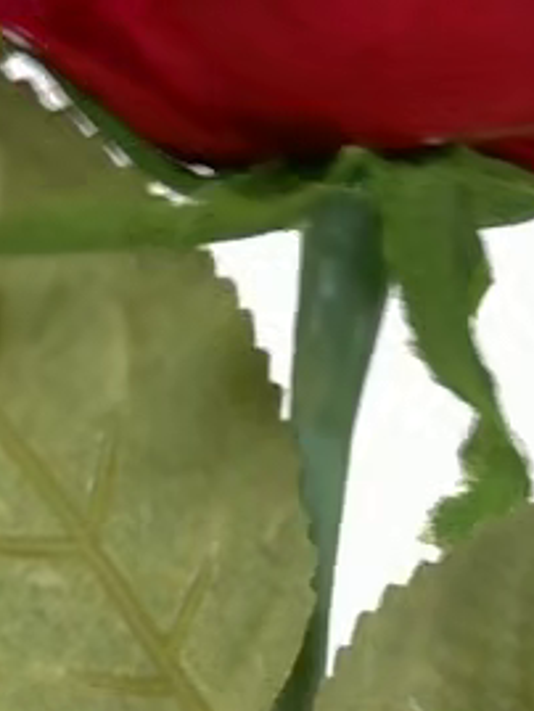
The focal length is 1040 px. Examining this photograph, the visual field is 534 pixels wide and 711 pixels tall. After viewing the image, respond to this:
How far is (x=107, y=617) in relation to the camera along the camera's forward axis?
3.34 inches

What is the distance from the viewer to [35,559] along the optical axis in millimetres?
84

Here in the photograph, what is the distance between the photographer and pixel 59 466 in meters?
0.08

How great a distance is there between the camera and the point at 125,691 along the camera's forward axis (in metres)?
0.09

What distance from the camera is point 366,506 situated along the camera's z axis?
0.21 meters

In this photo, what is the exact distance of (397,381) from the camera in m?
0.21

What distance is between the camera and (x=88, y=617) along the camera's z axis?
85 mm

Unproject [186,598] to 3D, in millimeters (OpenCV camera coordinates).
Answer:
(-7, 21, 86)

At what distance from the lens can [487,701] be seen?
80 millimetres

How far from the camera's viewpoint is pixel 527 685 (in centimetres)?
8.0

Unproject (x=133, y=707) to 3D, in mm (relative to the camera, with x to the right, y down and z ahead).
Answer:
(-11, 30, 85)
